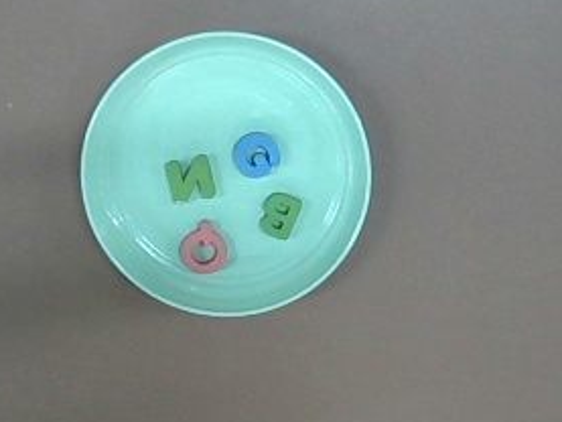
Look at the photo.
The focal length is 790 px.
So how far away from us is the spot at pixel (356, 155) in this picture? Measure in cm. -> approximately 53.7 cm
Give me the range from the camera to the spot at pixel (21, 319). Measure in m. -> approximately 0.581 m
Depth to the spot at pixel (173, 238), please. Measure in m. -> approximately 0.563 m
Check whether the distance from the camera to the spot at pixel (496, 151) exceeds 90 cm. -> no
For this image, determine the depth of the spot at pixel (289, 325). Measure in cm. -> approximately 58.3 cm
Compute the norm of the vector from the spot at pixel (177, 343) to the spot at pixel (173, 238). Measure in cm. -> approximately 8.2 cm
